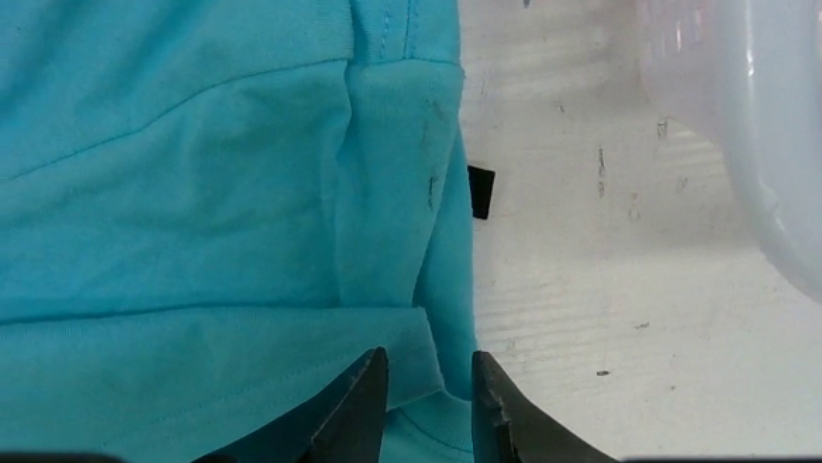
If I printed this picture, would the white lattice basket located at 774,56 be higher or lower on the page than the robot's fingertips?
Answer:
higher
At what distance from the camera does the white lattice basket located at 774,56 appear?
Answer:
7.3 cm
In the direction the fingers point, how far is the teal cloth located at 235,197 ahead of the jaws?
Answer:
3.9 cm
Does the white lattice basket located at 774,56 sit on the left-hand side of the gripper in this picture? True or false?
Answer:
false
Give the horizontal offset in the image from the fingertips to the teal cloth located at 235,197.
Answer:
left 5.5 cm
